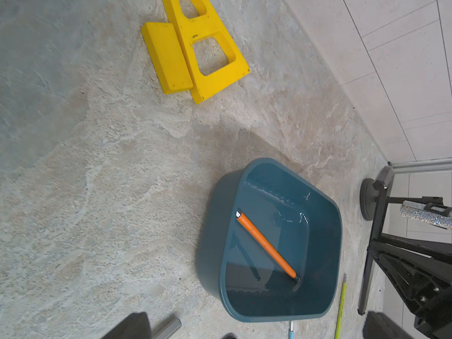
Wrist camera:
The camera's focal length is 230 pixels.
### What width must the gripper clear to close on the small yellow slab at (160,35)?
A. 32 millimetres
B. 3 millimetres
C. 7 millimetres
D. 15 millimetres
A

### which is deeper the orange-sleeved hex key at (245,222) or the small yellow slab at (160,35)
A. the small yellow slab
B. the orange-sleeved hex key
B

